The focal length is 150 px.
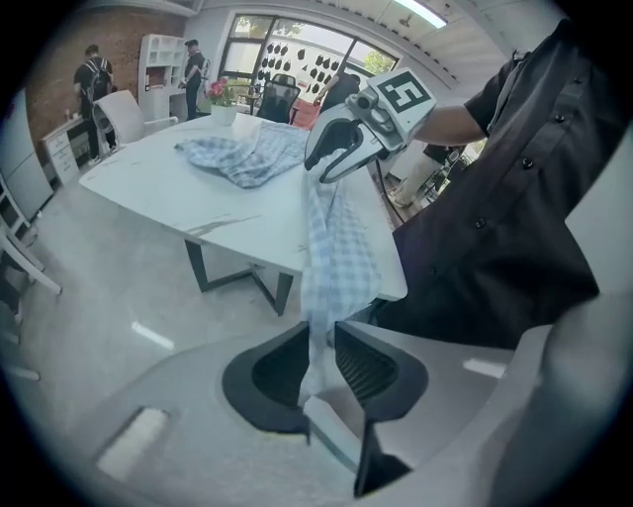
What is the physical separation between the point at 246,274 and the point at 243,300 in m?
0.15

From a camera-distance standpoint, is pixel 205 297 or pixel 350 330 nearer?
pixel 350 330

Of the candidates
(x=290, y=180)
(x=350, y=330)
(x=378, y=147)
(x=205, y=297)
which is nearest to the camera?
(x=350, y=330)

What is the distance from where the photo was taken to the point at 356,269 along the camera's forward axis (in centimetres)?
20.1

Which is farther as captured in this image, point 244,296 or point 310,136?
point 244,296

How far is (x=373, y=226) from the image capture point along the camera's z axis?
295 millimetres

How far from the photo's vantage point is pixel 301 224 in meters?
0.21

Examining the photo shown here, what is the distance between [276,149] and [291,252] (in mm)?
323

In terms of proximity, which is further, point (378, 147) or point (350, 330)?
point (378, 147)

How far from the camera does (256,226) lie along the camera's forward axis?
182 mm

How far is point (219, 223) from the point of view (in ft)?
0.53

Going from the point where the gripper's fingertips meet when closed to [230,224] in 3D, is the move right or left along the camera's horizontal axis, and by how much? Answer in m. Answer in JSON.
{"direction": "left", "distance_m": 0.119}

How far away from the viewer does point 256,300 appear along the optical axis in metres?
0.79

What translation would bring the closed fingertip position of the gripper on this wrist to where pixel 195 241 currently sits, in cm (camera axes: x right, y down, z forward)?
(-15.4, -6.1, 3.6)

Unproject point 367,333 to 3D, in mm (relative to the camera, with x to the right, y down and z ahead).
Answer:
(30, 54, 84)

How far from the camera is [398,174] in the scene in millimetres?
2895

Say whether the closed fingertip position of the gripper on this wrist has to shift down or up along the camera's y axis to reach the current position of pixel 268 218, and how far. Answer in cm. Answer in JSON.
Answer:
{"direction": "up", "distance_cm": 9.4}

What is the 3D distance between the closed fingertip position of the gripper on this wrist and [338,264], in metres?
0.09

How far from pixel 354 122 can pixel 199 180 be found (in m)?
0.25

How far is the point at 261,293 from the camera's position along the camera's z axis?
821 millimetres

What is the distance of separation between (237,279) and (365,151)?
888 millimetres

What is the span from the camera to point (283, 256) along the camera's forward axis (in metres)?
0.17

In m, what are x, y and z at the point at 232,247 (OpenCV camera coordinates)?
(-0.097, -0.001, 0.153)

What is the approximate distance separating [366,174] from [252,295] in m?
0.83

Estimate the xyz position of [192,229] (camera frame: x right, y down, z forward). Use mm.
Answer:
(-149, -22, 143)

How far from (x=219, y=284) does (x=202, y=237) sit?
76.1 cm

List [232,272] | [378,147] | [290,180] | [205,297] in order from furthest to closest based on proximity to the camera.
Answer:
[232,272] → [205,297] → [290,180] → [378,147]
